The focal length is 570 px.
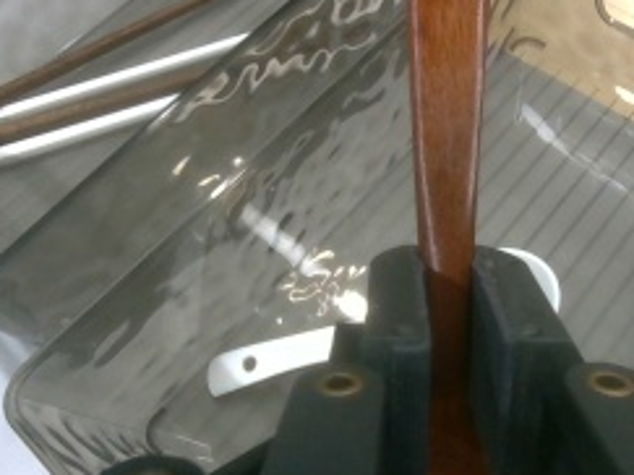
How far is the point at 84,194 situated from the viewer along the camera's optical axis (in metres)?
0.185

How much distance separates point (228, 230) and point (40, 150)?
0.134 metres

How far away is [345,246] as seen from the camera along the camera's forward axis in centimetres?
24.1

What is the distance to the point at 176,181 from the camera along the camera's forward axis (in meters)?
0.209

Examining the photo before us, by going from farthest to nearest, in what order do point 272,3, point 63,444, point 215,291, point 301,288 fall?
point 272,3
point 301,288
point 215,291
point 63,444

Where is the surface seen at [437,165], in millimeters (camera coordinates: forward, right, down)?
(84, 18, -11)

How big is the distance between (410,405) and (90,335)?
4.92 inches

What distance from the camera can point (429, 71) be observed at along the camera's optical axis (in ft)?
0.266

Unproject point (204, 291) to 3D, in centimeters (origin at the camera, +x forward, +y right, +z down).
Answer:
(20.6, -3.9, 1.9)

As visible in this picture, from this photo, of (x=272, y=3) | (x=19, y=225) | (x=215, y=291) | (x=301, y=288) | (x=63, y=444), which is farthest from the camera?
(x=272, y=3)

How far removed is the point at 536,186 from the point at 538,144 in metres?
0.022

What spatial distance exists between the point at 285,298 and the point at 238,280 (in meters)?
0.022

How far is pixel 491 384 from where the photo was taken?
75 millimetres

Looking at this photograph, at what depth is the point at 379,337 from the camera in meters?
0.072

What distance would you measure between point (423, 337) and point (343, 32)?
186mm

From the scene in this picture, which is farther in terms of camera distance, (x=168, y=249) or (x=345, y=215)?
(x=345, y=215)

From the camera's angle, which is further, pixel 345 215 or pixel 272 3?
pixel 272 3

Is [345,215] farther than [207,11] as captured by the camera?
No

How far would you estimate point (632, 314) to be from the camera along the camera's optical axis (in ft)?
0.679

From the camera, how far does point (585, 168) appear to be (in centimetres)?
23.8

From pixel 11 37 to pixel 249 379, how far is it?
0.214 metres

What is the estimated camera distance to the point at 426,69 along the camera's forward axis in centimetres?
8.1

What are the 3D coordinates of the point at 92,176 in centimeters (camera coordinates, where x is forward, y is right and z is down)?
(18.7, -6.8, -1.9)
